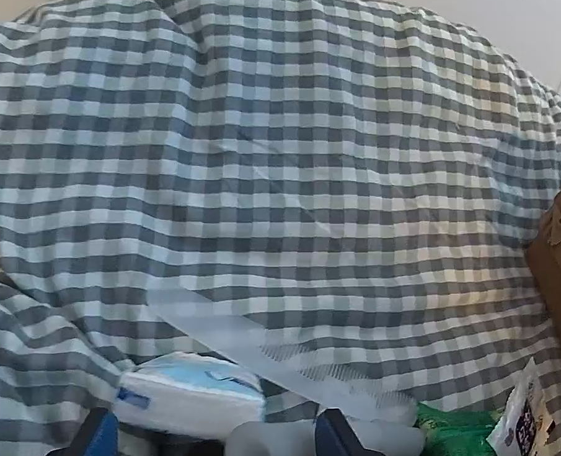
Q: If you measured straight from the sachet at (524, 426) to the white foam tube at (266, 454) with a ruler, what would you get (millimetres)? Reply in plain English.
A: The direct distance between the sachet at (524, 426) and the white foam tube at (266, 454) works out to 167 millimeters.
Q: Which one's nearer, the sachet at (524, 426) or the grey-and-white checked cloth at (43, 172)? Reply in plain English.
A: Of the sachet at (524, 426) and the grey-and-white checked cloth at (43, 172), the one in front from the camera's view is the sachet.
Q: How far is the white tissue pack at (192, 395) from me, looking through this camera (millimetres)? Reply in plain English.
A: From where the picture was taken, the white tissue pack at (192, 395) is about 115 millimeters away.
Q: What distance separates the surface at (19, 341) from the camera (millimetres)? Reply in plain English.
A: From where the picture was taken, the surface at (19, 341) is about 144 millimeters away.
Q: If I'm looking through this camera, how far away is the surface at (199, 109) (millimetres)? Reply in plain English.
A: From the viewpoint of this photo, the surface at (199, 109) is 232 millimeters away.
